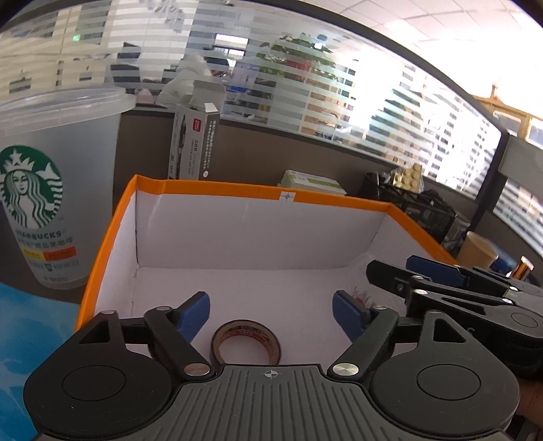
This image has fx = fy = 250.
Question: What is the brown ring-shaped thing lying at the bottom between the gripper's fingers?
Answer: A roll of tape

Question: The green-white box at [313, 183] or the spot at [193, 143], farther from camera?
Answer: green-white box

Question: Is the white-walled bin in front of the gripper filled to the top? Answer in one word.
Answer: No

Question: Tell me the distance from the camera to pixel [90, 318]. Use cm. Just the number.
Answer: 8.6

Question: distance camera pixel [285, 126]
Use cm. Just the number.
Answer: 37.5

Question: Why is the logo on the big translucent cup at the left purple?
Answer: The logo on that cup is green, not purple.

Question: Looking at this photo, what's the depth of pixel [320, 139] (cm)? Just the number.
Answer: 39.2

